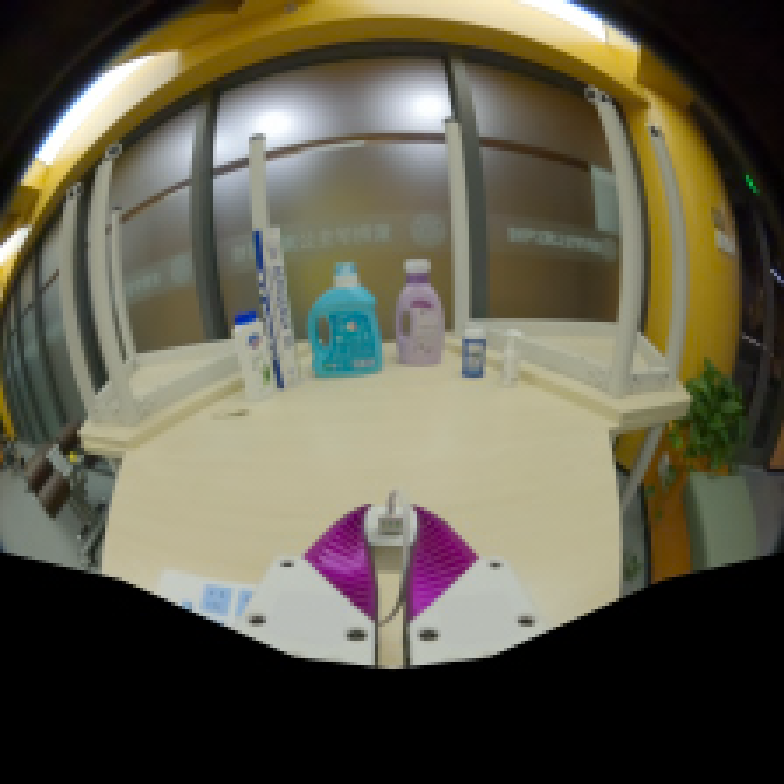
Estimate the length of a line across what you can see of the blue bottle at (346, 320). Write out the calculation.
Real span: about 16.6 cm
Edge pixels: (309, 320), (376, 320)
Apparent span = 376 - 309 = 67 px
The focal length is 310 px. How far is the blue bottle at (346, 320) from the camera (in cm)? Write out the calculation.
Distance from the camera = focal length * real span / apparent span = 310 * 16.6 / 67 = 76.8 cm
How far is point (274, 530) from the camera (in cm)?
33.5
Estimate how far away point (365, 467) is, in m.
0.448
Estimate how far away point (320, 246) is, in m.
0.967
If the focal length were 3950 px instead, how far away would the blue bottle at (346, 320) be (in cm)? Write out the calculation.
Distance from the camera = focal length * real span / apparent span = 3950 * 16.6 / 67 = 978.7 cm
